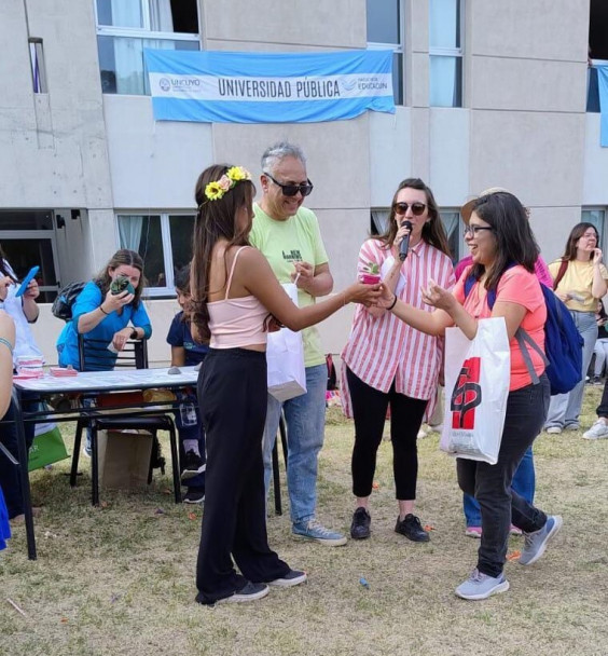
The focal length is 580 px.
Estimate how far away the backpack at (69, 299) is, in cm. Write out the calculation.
Edges: (81, 281), (65, 322)
Physical size ≈ 33.5 cm
Size in the image = sqrt((81 - 65)^2 + (322 - 281)^2) = 44 px
Distance from the camera = focal length * physical size / size in the image = 580 * 33.5 / 44 = 441.6 cm
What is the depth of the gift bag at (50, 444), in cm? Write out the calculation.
Edges: (44, 423), (44, 468)
Physical size ≈ 32.2 cm
Size in the image = 468 - 423 = 45 px
Distance from the camera = focal length * physical size / size in the image = 580 * 32.2 / 45 = 415.0 cm
